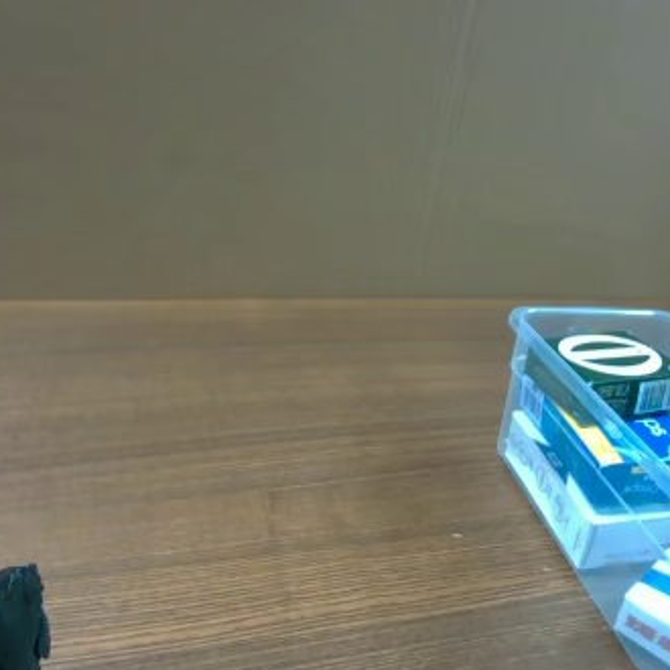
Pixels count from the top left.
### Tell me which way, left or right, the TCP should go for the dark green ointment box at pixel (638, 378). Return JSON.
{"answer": "right"}

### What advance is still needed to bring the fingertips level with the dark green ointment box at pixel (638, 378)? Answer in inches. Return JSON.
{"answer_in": 9.7}

